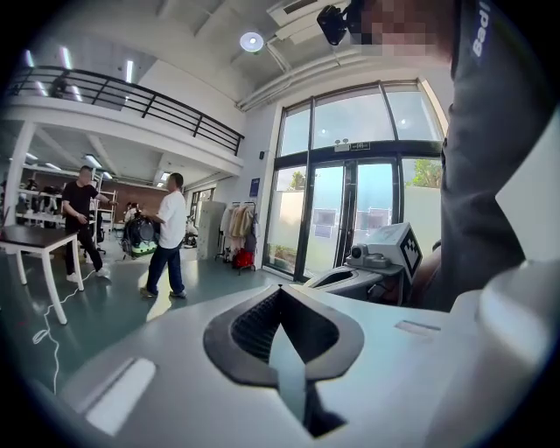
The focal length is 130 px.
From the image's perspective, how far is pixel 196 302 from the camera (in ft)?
4.519

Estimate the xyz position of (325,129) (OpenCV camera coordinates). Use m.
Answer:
(0.976, -1.976, 2.404)

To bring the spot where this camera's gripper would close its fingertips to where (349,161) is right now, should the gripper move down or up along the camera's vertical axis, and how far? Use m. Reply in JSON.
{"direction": "up", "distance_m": 1.170}

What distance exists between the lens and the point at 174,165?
335.5cm

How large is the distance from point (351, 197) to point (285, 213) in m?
1.430

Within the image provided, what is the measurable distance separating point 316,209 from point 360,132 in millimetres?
1737

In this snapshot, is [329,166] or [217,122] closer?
[329,166]

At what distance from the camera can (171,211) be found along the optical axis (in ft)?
3.677

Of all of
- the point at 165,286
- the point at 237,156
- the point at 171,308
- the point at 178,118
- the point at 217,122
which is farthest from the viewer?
the point at 237,156

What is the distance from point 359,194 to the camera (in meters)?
2.076

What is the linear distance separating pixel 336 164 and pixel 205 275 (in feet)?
10.877

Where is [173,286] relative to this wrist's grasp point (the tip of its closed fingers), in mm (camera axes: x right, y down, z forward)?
(-1343, 769, 1174)

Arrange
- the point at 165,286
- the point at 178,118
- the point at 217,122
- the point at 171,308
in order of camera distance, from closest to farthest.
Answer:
1. the point at 171,308
2. the point at 165,286
3. the point at 178,118
4. the point at 217,122

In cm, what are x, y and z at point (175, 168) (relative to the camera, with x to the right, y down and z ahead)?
(-354.1, -178.4, 358.5)

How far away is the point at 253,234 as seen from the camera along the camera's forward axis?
8.915ft

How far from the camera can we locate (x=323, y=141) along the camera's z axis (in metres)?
2.438

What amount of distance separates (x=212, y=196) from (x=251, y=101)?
12.526 feet

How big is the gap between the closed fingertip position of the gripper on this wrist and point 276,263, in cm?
307.4

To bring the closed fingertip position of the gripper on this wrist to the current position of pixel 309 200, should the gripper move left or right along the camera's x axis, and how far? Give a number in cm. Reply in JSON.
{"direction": "right", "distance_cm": 58.2}

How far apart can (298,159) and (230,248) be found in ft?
8.492

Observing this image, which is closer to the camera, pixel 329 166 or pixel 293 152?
pixel 329 166

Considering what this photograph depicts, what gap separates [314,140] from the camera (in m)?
2.562

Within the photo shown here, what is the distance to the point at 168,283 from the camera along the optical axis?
1581 mm

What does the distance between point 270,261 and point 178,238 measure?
88.13 inches

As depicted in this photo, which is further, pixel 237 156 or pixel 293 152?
pixel 237 156

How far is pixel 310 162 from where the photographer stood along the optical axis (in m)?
2.620

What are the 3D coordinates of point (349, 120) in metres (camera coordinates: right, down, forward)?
(1.397, -2.040, 2.093)
